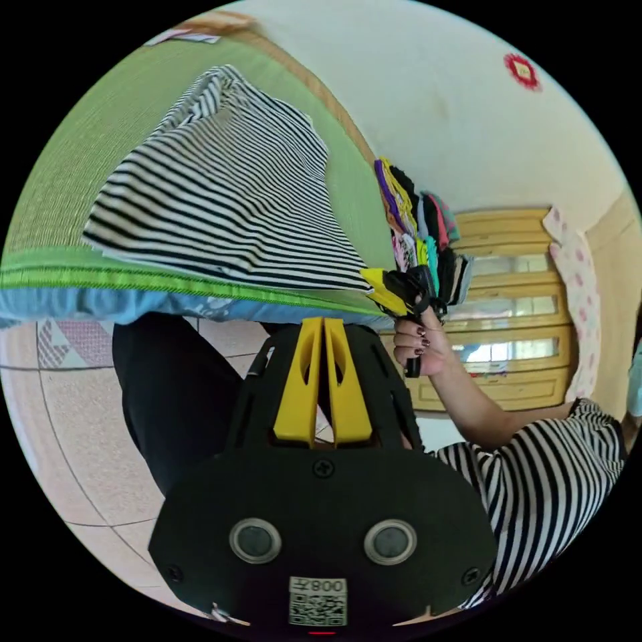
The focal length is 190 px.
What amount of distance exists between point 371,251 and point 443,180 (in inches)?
59.55

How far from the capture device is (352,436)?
6.2 centimetres

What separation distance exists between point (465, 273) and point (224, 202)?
1.889 m

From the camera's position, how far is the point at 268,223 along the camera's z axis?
0.252 meters

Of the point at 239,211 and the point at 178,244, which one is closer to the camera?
the point at 178,244

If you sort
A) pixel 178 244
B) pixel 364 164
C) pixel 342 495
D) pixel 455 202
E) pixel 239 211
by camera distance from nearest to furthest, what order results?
pixel 342 495 < pixel 178 244 < pixel 239 211 < pixel 364 164 < pixel 455 202

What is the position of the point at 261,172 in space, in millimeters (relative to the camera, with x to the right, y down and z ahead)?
(-99, -252, 236)

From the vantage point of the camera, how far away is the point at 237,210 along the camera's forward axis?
0.666 feet

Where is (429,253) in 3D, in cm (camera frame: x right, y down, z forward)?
(68.0, -47.2, 104.4)

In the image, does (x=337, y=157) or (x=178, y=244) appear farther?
(x=337, y=157)

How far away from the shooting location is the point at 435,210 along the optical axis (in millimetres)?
1455

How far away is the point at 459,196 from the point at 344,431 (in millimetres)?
2348

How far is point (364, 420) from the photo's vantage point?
66 mm

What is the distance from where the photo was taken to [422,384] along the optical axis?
232.7cm

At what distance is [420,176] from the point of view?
1247 mm

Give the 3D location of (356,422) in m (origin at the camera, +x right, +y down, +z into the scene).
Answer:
(0.013, 0.036, 0.066)

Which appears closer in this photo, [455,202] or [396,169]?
[396,169]

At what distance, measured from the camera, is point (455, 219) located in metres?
1.661

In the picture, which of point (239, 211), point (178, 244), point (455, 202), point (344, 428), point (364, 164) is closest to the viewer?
point (344, 428)

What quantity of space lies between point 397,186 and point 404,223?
0.860 feet

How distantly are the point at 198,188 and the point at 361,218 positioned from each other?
64.5 centimetres

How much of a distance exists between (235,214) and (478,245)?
2488 millimetres

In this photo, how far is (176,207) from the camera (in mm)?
133
